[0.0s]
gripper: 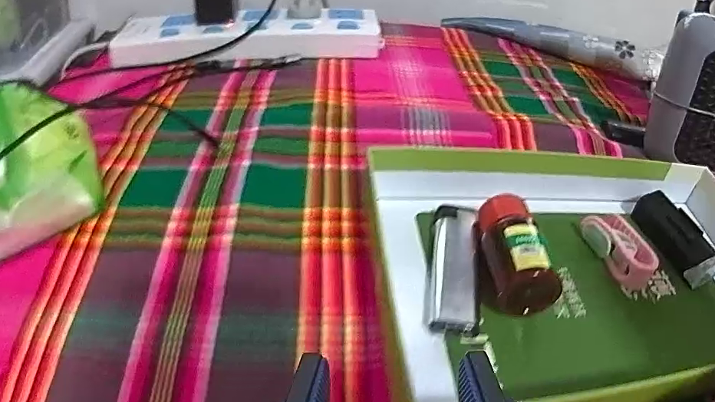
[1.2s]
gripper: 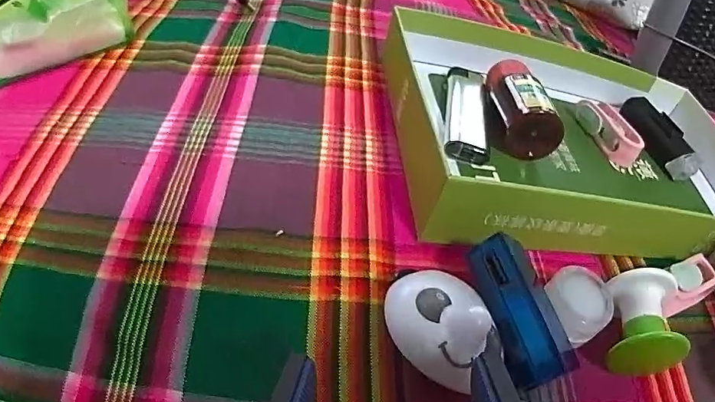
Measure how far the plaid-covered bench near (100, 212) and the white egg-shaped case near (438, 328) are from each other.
13.1 cm.
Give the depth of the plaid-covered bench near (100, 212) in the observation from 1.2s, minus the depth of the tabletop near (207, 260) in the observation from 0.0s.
-6.5 cm.
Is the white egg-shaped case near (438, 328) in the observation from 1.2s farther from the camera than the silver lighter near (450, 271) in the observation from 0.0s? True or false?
False.
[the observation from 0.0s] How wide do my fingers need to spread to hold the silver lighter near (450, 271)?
2.3 cm.
